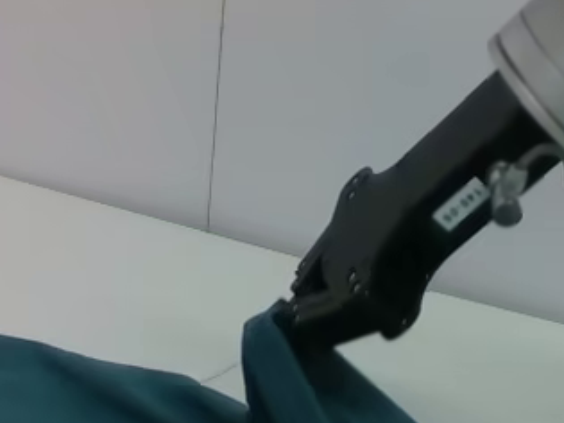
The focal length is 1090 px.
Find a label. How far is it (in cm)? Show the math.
Location: (471, 196)
Endpoints: (439, 225), (485, 185)
Size in pixels = √((485 − 439)² + (225 − 185)²) = 61 px
Physical size ≈ 2.5 cm
Distance from the camera = focal length × physical size ÷ size in pixels = 1090 × 2.5 ÷ 61 = 44.7 cm
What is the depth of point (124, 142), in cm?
99.6
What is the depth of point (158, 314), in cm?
75.3
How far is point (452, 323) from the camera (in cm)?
81.0
